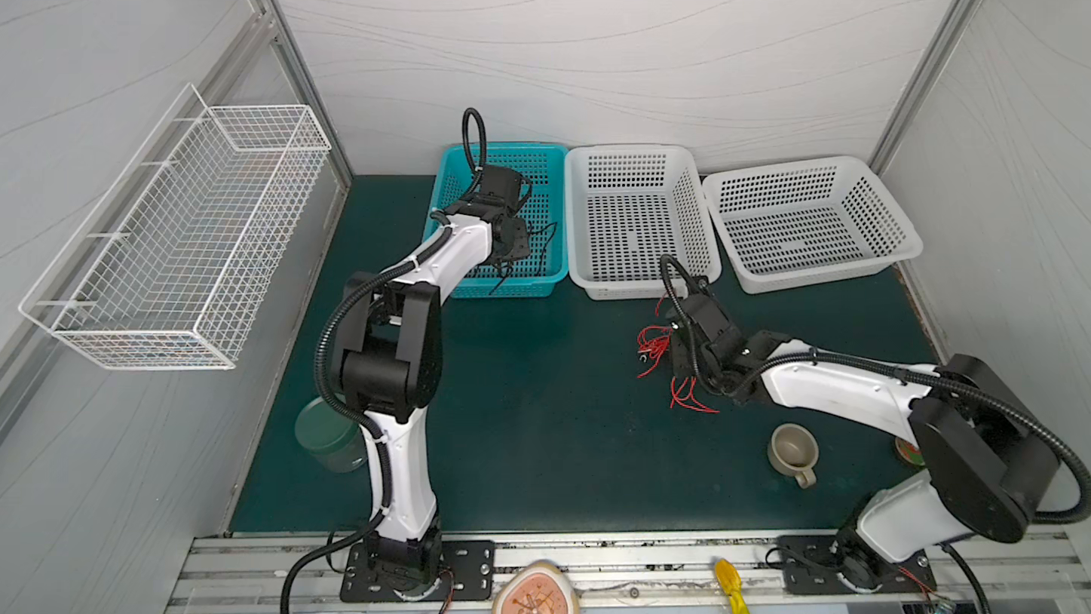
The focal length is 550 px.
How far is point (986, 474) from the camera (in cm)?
44.4
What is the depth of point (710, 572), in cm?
77.1
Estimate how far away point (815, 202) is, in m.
1.09
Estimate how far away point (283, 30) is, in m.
0.98
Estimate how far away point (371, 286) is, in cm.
52.7
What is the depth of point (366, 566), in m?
0.69
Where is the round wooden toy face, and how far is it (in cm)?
(537, 597), 70.8 cm
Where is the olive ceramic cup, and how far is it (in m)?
(793, 449), 0.855 m
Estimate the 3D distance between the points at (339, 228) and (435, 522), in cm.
68.0
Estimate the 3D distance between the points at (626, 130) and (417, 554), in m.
0.86
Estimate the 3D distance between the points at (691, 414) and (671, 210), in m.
0.44
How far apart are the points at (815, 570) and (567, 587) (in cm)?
33.7
